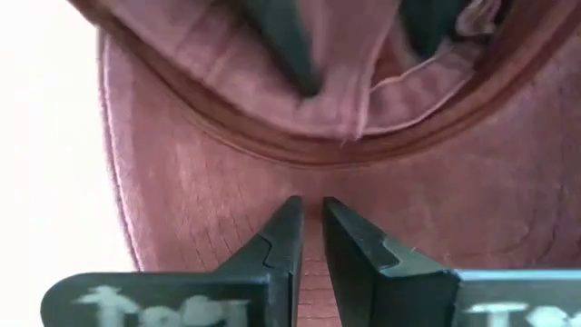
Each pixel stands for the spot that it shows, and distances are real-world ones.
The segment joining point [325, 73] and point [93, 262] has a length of 4.4 in.
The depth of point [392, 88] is 4.1 in.
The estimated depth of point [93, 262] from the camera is 4.4 in.
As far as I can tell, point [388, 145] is 4.1 in from the camera.
